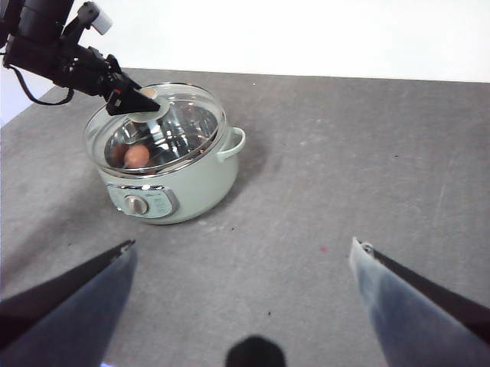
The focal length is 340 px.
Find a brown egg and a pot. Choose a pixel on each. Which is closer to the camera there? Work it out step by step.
Brown egg: at (138, 155), depth: about 64.4 cm
Pot: at (173, 173), depth: about 52.3 cm
Depths: 52.3 < 64.4
Closer to the camera: pot
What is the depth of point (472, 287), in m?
0.47
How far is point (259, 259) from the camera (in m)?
0.55
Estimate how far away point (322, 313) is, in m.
0.48
